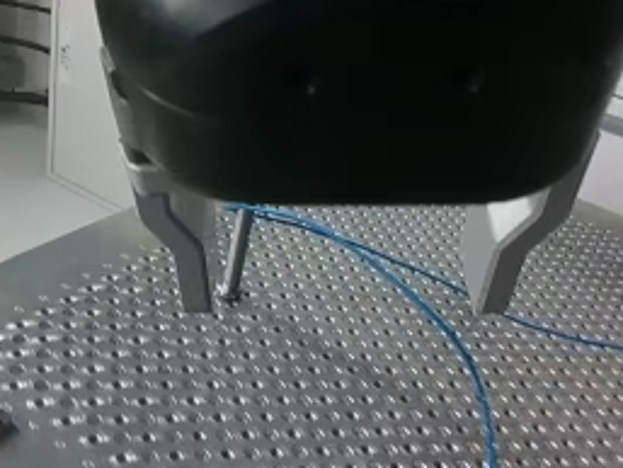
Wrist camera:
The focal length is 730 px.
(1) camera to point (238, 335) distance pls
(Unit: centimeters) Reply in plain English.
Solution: About 49.7 cm.
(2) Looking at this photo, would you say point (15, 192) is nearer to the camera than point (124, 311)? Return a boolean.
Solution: False
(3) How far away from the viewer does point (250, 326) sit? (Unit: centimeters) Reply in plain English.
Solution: About 51.0 cm.
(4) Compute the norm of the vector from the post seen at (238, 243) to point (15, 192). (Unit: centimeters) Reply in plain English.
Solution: Close to 154.5 cm.
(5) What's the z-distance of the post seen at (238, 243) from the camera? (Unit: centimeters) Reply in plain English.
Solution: I'd say 51.3 cm.
